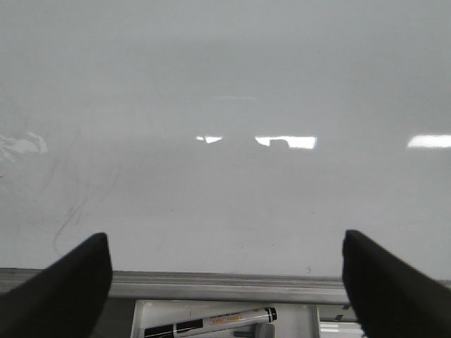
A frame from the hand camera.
The horizontal and vertical correction to target the marker at 266,315 is 44 millimetres to the right and 218 millimetres down.
The distance from the camera to the marker at 266,315 is 378 millimetres.
